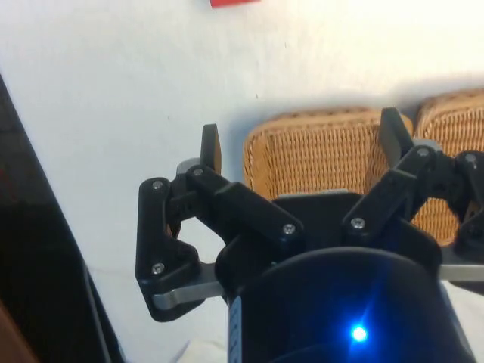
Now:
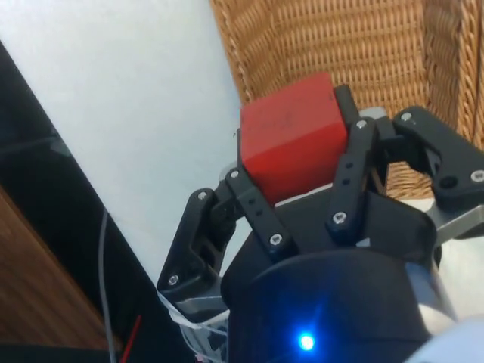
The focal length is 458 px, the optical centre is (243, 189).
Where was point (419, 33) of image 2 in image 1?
[365, 157]
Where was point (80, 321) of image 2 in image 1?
out of view
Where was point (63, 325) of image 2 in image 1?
out of view
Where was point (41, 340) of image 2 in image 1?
out of view
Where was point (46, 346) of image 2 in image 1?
out of view
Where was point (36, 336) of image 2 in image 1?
out of view
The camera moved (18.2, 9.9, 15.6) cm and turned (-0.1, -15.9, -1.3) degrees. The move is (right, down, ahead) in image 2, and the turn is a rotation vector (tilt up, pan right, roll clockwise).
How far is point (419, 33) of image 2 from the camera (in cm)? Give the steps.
Match in image 1: (365, 157)
Lens distortion: small
Without the rotation = (365, 157) rotated by (0.1, 15.9, 1.3) degrees = (517, 157)
Parallax in y = 157 - 33 = 124 px
Pixels from centre = 157 - 189 = -32 px
Depth = (focal length * move down - pixels from centre * move ahead) / parallax = (458 * 9.9 - (-32) * 15.6) / 124 = (4534.2 - (-499.2)) / 124 = 5033.4 / 124 = 40.6 cm
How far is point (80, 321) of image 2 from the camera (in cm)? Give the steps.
Match in image 1: out of view, so can't triangulate
Estimated depth: about 100.0 cm
